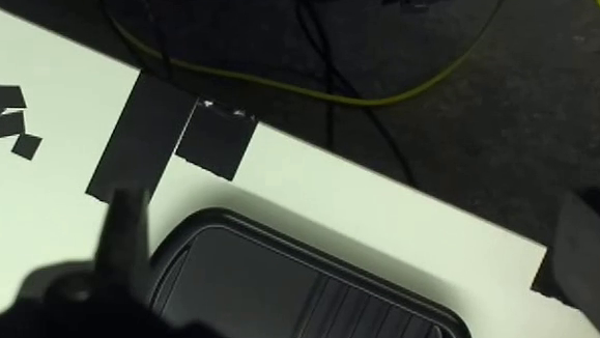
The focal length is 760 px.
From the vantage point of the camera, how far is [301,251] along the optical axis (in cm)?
58.9

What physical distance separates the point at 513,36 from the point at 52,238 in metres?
1.071

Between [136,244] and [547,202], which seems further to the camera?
[547,202]

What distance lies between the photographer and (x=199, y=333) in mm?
99

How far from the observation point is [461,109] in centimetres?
145.3

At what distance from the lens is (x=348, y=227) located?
606mm

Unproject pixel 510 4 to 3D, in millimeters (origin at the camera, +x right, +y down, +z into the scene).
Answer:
(379, -302, 1429)

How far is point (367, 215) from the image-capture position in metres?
0.606

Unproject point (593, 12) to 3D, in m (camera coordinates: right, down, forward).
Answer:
(0.526, -0.286, 1.441)

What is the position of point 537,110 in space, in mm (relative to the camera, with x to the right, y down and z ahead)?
(431, -111, 1461)

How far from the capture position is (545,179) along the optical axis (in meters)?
1.482

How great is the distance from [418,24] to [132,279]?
1346 mm

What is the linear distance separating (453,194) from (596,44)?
37.4cm

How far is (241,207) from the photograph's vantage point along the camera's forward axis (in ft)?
1.963

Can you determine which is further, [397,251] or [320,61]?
[320,61]

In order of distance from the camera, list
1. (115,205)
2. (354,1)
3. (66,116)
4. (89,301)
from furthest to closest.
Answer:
(354,1)
(66,116)
(115,205)
(89,301)

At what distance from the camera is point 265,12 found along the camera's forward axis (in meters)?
1.397

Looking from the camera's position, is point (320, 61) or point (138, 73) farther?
point (320, 61)

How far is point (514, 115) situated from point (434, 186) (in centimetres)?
19.4

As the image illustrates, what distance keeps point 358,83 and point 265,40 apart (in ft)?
0.619

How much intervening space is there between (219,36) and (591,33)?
26.62 inches

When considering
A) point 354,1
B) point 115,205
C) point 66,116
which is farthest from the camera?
point 354,1

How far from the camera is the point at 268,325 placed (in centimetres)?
60.1
